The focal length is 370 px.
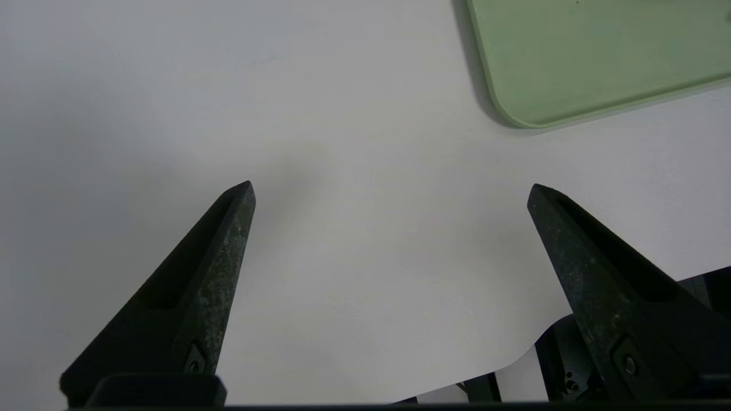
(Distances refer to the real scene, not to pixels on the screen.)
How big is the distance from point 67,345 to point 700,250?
466mm

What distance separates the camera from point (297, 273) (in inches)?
10.19

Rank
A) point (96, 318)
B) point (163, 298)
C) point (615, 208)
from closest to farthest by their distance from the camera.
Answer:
1. point (163, 298)
2. point (96, 318)
3. point (615, 208)

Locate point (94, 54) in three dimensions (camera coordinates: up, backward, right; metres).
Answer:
(0.105, -0.249, -0.185)

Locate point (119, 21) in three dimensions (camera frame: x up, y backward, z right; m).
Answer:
(0.128, -0.250, -0.169)

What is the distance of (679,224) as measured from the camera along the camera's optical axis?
0.281 m

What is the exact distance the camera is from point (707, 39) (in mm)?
281

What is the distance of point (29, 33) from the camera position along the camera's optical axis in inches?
9.68

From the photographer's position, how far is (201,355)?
0.266 feet

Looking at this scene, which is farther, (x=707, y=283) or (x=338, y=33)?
(x=707, y=283)

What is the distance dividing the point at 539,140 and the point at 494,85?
55mm

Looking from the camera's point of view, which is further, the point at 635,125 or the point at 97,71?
the point at 635,125

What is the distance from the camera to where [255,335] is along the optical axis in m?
0.256

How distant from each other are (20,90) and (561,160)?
38.2 cm

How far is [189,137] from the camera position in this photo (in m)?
0.254

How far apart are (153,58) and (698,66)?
403 mm

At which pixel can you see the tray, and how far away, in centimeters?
(571, 56), 27.3 centimeters

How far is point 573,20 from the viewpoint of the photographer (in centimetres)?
27.4
